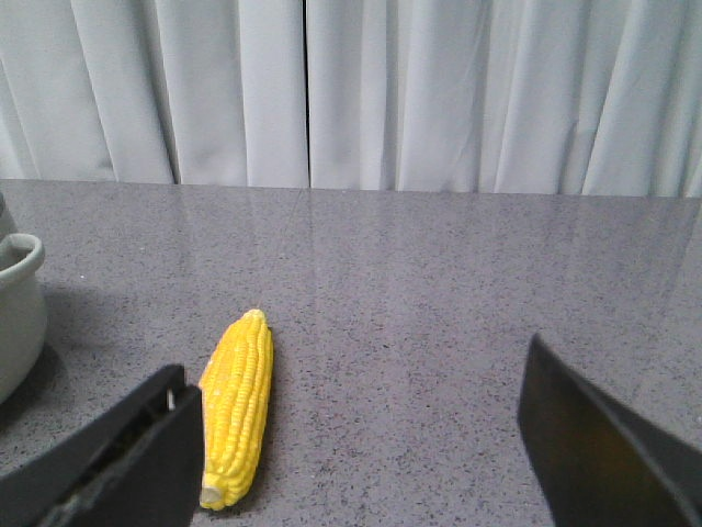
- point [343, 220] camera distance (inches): 27.3
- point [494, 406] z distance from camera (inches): 16.0
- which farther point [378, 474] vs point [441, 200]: point [441, 200]
